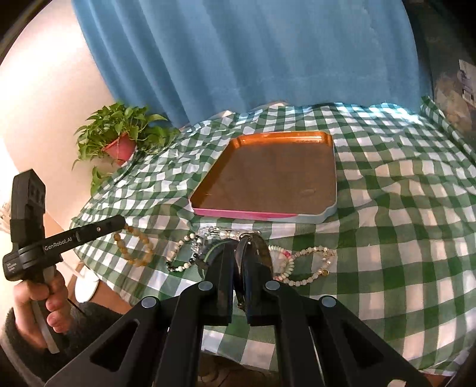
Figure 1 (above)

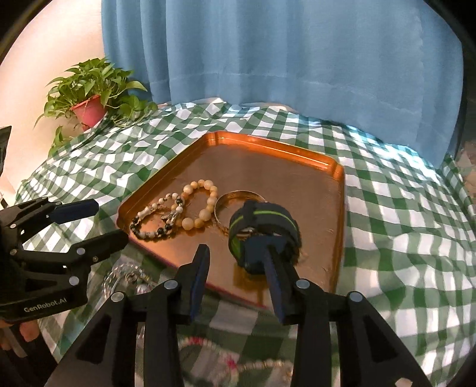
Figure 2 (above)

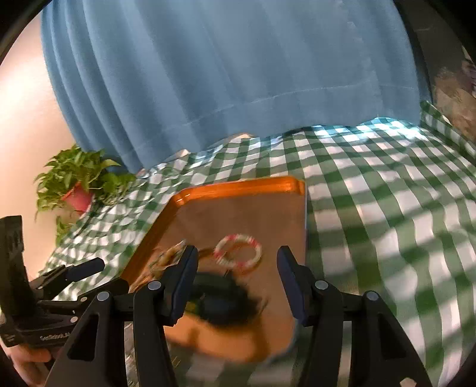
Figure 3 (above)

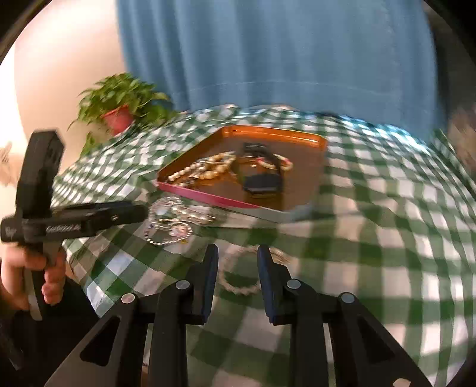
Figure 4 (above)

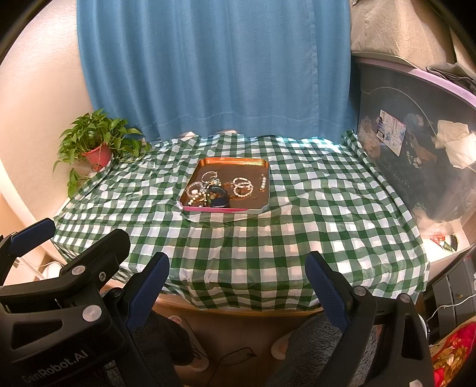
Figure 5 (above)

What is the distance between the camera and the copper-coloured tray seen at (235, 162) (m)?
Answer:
0.651
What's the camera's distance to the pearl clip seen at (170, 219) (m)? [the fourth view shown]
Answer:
0.218
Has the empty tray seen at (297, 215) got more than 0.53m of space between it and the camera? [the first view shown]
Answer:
No.
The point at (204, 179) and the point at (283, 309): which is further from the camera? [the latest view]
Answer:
point at (204, 179)
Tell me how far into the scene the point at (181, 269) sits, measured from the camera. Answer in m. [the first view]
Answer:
0.247
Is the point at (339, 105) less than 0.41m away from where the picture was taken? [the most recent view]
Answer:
No.
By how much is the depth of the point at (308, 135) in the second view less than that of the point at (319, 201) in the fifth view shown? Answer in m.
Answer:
0.133
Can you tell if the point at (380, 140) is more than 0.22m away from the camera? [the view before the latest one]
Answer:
Yes.
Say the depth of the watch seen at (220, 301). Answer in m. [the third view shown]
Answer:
0.153
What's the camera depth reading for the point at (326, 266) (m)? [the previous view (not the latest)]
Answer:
0.143
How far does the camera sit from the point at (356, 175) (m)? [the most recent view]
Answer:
0.556
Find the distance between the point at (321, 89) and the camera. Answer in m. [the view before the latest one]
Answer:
0.404
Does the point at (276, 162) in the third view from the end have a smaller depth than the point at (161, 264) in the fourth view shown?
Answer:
No.
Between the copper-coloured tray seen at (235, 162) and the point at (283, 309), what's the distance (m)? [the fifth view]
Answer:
0.503
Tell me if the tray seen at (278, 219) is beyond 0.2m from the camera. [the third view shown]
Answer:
Yes.
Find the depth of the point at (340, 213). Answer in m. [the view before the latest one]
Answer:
0.191
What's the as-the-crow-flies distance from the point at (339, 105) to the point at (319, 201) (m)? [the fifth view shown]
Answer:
0.435
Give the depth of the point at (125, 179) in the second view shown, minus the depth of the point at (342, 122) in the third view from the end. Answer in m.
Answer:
-0.081
